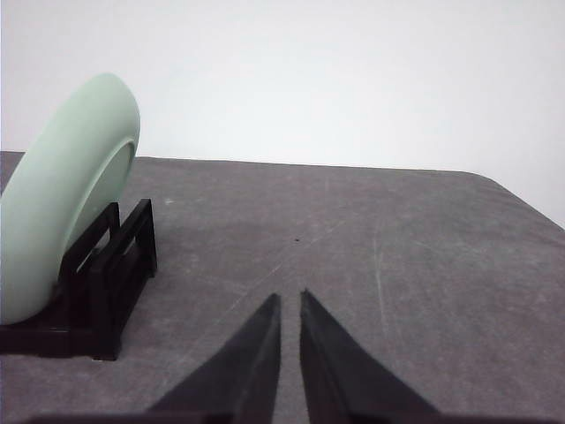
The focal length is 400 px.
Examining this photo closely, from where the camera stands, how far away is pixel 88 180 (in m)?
0.251

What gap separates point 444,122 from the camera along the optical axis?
744 millimetres

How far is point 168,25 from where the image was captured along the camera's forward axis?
25.87 inches

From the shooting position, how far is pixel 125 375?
0.935 ft

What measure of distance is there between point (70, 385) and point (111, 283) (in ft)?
0.238

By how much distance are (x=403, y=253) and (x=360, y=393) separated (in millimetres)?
421

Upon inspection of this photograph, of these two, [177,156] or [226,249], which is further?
[177,156]

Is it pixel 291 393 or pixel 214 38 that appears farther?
pixel 214 38

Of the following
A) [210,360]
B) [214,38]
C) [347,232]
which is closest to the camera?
[210,360]

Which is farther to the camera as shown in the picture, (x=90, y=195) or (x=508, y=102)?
(x=508, y=102)

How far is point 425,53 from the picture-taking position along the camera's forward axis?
0.695m

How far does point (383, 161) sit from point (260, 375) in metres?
0.725

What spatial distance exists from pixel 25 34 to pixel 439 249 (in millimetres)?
718

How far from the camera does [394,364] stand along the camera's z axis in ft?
1.021

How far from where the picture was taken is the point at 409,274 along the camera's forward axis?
433 millimetres

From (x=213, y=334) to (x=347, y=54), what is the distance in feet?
1.782

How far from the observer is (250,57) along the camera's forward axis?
684mm

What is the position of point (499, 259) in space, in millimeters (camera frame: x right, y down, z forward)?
(249, 58, 477)

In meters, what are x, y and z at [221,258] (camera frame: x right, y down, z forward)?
(-0.075, 0.052, 0.436)

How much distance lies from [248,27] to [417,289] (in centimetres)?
50.3

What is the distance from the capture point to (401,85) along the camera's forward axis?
71.5cm

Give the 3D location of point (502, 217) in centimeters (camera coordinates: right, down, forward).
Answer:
(31.4, 1.0, 59.2)

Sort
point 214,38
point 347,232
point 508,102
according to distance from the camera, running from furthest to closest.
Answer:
1. point 508,102
2. point 214,38
3. point 347,232
